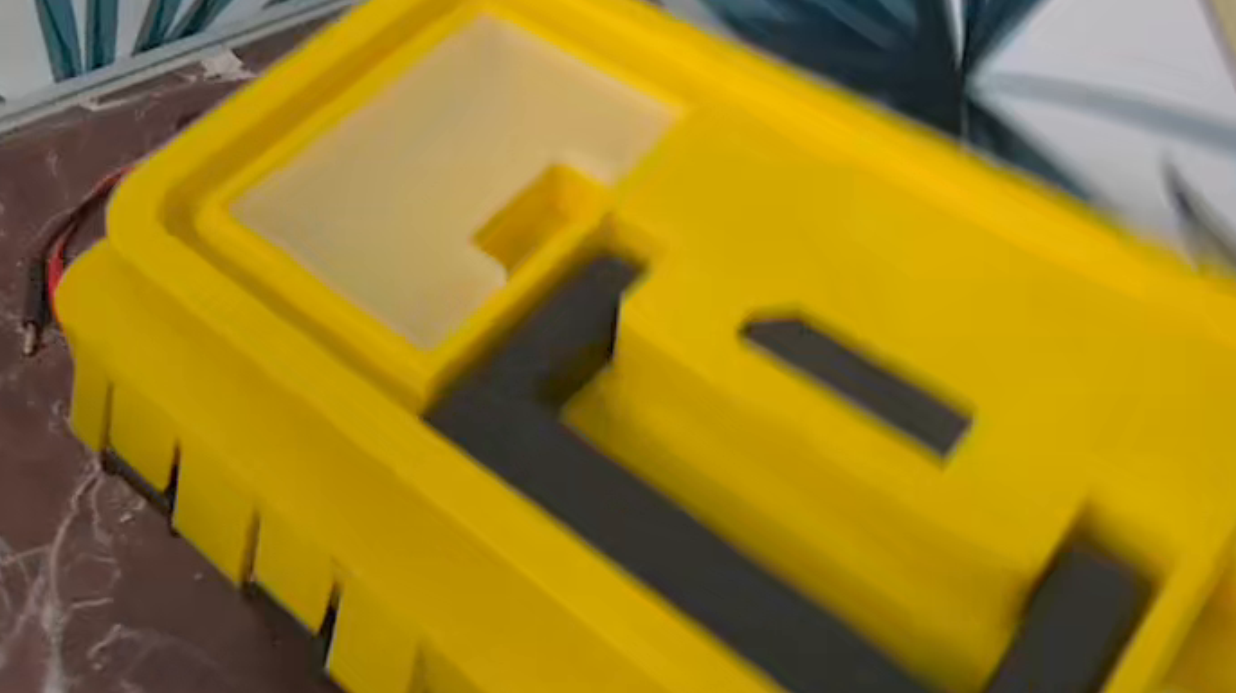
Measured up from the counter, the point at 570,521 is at 18 centimetres.
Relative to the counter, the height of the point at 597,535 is 18 centimetres.
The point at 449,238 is 18 centimetres above the counter.
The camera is 38 centimetres above the counter.
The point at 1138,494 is 18 centimetres above the counter.
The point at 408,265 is 18 centimetres above the counter.
